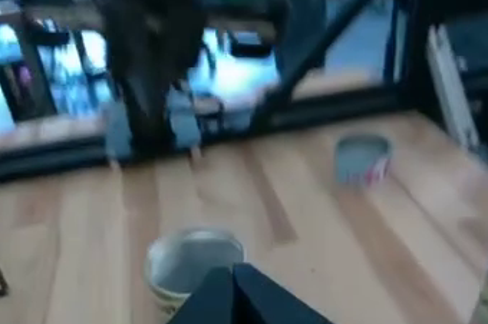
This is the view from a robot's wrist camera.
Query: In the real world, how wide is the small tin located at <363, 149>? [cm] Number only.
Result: 5.6
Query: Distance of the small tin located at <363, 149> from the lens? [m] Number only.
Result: 0.516
